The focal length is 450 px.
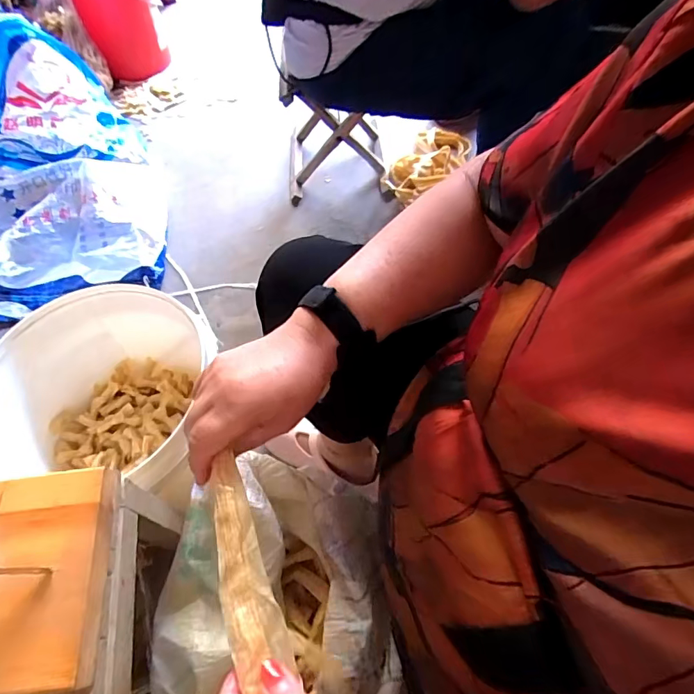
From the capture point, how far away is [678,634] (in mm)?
180

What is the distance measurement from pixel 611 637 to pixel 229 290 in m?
0.956

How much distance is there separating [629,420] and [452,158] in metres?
1.187

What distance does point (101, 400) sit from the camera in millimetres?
712

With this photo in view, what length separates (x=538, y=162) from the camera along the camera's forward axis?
0.300 m

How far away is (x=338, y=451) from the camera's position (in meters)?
0.703

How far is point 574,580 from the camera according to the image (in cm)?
21.0

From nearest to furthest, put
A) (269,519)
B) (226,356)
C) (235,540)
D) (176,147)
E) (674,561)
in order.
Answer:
(674,561) → (235,540) → (226,356) → (269,519) → (176,147)

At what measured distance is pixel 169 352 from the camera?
2.466ft

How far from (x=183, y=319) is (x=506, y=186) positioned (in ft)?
1.545

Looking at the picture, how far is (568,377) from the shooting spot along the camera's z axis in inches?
8.49

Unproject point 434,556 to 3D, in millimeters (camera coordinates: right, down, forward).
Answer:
(53, 133, 302)

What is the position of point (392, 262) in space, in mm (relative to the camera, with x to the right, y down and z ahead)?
(33, -67, 350)

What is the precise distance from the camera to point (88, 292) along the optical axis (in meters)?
0.594

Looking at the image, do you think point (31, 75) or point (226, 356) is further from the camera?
point (31, 75)

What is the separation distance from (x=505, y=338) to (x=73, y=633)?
33.4 centimetres

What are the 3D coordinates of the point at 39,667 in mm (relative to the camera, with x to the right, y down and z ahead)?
(-199, 205, 286)

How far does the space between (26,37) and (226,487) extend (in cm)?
137.4

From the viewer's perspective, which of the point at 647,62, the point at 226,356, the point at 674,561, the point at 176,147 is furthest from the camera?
the point at 176,147

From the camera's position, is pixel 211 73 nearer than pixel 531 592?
No

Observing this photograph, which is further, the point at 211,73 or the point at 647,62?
the point at 211,73

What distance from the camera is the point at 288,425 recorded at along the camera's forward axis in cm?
32.9

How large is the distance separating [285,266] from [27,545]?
33.3 centimetres
